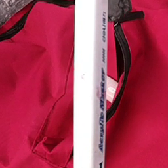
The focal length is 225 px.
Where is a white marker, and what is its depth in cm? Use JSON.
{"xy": [90, 86], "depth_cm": 8.1}
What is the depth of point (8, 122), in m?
0.276
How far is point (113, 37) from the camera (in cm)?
26.0
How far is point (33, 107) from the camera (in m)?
0.265
